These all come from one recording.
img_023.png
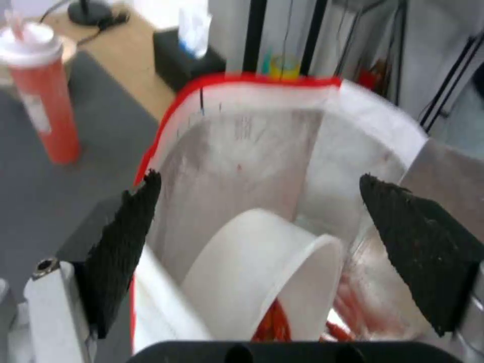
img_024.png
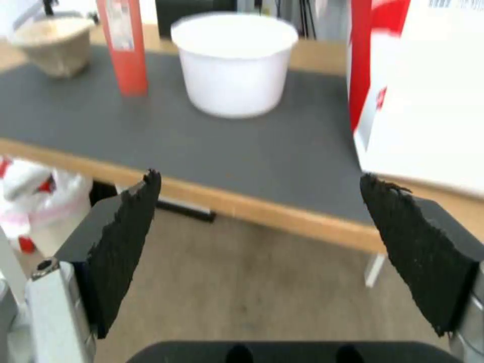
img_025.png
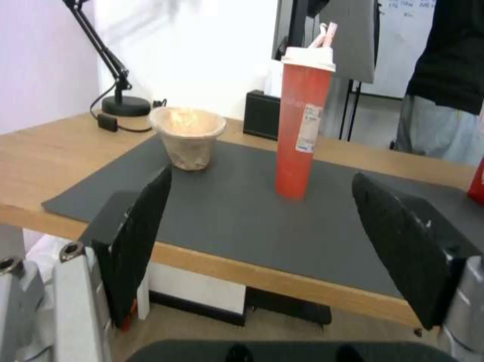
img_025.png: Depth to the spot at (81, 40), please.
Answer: I'd estimate 36.4in.
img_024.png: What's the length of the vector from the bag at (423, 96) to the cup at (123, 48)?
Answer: It's about 18.6in.
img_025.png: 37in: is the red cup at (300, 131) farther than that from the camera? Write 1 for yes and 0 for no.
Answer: 0
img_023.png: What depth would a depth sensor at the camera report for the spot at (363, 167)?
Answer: Around 10.3in.
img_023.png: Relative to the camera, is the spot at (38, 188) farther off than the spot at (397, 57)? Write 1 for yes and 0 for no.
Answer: 0
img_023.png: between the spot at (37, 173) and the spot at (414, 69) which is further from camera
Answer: The spot at (414, 69) is deeper.
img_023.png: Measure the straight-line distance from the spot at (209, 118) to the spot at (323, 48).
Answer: That's roughly 59.9in.
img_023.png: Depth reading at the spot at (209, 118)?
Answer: Depth: 9.2in.
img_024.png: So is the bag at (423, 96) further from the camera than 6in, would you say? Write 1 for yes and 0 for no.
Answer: 1
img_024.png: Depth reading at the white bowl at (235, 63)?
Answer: 14.6in from the camera.
